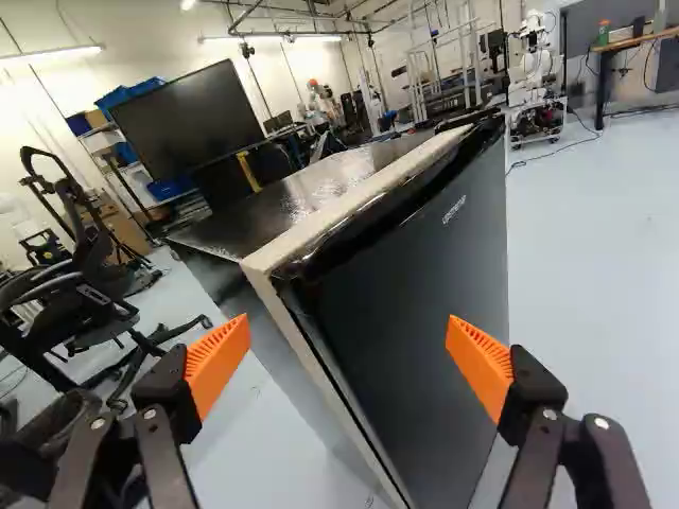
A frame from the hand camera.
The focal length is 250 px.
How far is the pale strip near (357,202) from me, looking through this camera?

25.7 cm

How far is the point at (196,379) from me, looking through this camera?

11.9 cm

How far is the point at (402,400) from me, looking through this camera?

29.1 cm

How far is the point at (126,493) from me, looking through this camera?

78.7 cm

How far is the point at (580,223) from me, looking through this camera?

140.6 cm

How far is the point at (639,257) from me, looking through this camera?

107.9 cm

